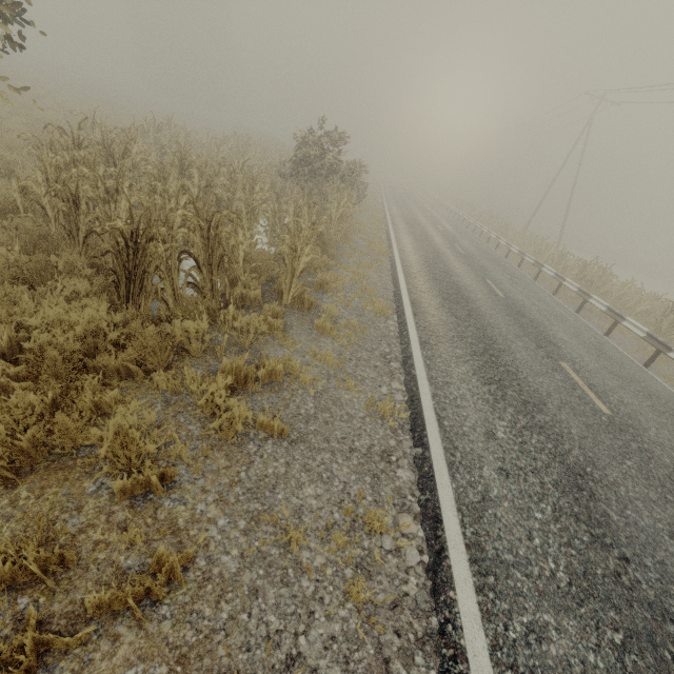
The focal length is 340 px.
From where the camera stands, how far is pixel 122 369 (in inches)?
161

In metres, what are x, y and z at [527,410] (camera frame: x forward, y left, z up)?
(5.50, -3.10, -1.19)

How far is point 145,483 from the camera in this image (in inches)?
113

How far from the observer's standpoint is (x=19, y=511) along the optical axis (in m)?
2.60

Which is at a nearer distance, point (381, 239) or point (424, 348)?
point (424, 348)

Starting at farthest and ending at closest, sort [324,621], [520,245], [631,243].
[631,243], [520,245], [324,621]

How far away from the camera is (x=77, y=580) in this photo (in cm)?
231

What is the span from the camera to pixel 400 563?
303 centimetres

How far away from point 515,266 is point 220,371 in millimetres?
18431

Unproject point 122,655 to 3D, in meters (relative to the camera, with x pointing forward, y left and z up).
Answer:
(2.07, 1.32, -1.96)

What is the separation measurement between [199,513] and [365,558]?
4.96ft

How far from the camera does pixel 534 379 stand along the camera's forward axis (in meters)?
6.52

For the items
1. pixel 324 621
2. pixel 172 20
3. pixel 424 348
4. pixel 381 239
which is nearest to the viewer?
pixel 324 621

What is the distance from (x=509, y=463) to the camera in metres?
4.29

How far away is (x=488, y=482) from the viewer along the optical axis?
394 cm

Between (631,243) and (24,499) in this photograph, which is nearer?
(24,499)

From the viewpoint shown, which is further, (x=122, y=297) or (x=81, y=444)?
(x=122, y=297)

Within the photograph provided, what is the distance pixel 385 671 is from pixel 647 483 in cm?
460

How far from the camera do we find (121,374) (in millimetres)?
4074

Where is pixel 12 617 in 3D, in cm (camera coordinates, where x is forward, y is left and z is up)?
(208, 200, -173)
